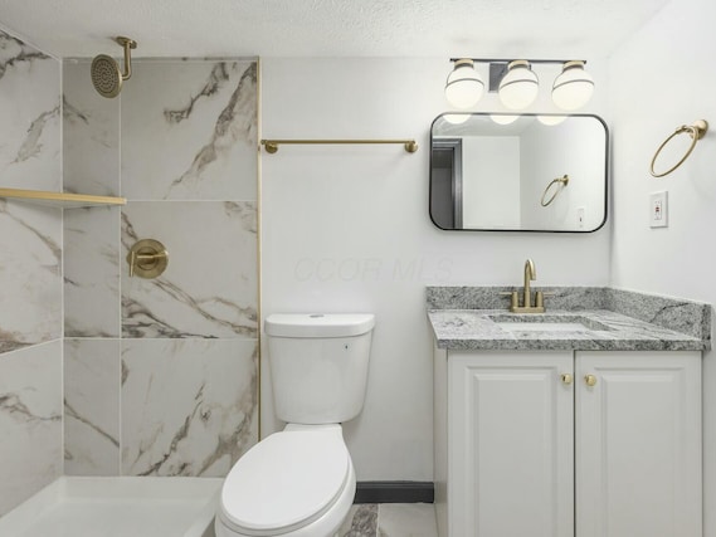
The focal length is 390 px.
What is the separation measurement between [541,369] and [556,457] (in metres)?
0.27

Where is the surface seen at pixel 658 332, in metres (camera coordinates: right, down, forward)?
(0.96, 0.20, 1.20)

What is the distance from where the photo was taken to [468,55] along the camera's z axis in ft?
5.30

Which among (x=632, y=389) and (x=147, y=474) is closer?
(x=632, y=389)

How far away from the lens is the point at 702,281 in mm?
1120

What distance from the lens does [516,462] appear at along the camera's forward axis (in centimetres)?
114

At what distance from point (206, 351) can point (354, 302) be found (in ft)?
2.21

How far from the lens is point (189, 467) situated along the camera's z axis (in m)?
1.73

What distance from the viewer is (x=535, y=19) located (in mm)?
1372

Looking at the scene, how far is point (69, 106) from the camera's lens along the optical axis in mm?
1717

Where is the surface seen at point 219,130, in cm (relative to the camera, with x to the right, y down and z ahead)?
(-59, -59, 169)

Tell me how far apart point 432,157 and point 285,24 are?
750 mm

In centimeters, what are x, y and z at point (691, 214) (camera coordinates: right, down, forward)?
(103, -17, 116)

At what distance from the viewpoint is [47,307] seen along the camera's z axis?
166cm

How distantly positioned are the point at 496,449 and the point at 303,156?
52.2 inches

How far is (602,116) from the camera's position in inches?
63.7

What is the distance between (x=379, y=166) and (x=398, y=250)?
371 millimetres

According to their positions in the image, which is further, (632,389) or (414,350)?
(414,350)

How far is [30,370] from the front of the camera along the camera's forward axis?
1.59 m

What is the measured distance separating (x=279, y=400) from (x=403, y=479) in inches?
26.2
